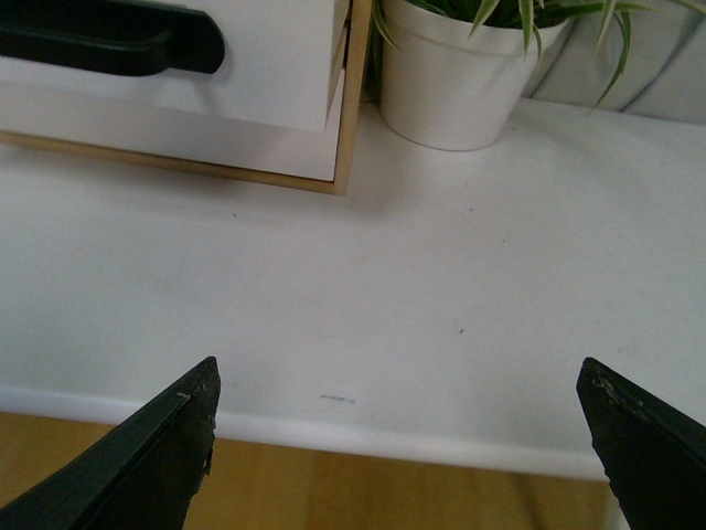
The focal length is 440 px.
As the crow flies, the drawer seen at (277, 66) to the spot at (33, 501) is twenty centimetres.
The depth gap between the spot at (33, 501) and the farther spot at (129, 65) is fourteen centimetres.
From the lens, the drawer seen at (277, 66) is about twenty-two centimetres away.
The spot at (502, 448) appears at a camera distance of twenty-seven centimetres.
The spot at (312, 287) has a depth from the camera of thirty-three centimetres.
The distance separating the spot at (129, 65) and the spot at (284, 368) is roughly nineteen centimetres.
